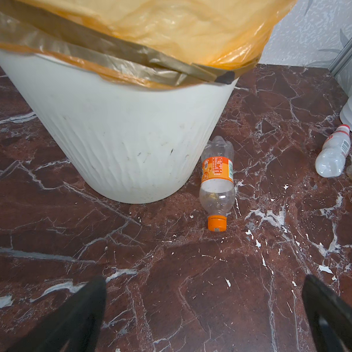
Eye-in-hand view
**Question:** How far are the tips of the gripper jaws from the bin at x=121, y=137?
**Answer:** I estimate 5.3 inches.

